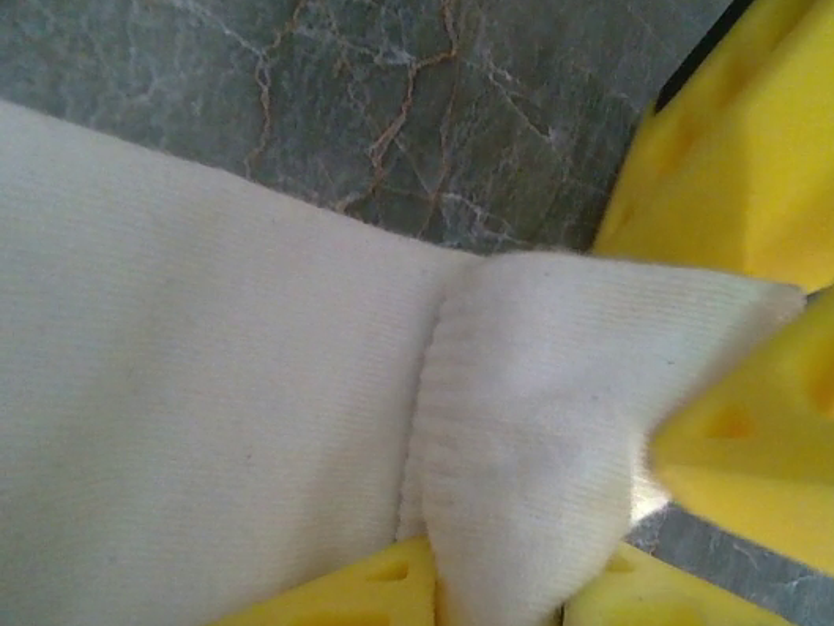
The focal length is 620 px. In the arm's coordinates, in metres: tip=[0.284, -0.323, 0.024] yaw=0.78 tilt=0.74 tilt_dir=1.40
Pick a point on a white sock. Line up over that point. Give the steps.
White sock: pixel (536, 415)
Where the gripper would land: (453, 540)
Gap right in the picture ≈ -0.007 m (as if seen from straight overhead; perspective puts the point's pixel right of the landing spot)
Gap up in the picture ≈ 0.026 m
Picture right, in the arm's axes = (cos(yaw), sin(yaw)) = (cos(0.78), sin(0.78)) = (0.711, 0.703)
Picture up, in the arm's axes = (-sin(yaw), cos(yaw)) = (-0.703, 0.711)
Move = gap right × picture right + gap up × picture up = -0.007 × (0.711, 0.703) + 0.026 × (-0.703, 0.711) = (-0.023, 0.014) m
New position = tip + move = (0.284, -0.323) + (-0.023, 0.014) = (0.261, -0.309) m
Length of the move = √((-0.023)² + 0.014²) = 0.027 m
Lined up before moving (within 0.02 m)? 0.027 ≥ 0.02, so no
